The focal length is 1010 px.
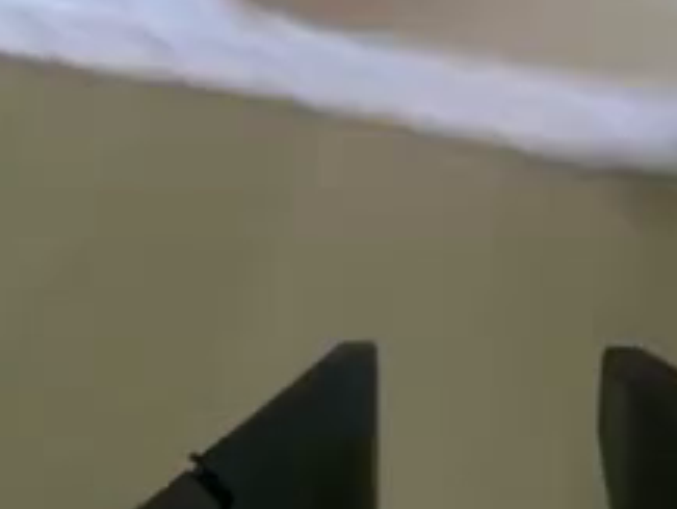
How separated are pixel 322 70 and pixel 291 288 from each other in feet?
0.52

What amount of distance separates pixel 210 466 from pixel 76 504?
27.3cm

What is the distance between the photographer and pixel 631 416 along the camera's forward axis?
0.302 ft

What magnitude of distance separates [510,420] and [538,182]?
0.10m

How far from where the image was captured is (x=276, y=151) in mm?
397

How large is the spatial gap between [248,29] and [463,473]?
19.6 cm

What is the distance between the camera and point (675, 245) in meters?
0.40

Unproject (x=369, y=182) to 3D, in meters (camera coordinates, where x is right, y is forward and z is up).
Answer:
(0.013, 0.396, 0.028)

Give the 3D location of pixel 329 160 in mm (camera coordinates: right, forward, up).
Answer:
(-3, 398, 37)

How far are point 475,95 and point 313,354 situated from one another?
0.16 metres

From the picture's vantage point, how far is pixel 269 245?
0.38 meters

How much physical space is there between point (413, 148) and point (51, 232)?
0.14 m

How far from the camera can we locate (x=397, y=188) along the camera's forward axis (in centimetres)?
39.6

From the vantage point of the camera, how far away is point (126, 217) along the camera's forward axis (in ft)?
1.24

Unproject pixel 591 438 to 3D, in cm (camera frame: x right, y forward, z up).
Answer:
(9.1, 36.2, -6.6)

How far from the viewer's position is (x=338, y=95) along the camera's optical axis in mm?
231

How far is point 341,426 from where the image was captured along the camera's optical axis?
8.5cm

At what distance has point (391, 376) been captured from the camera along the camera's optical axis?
0.36m
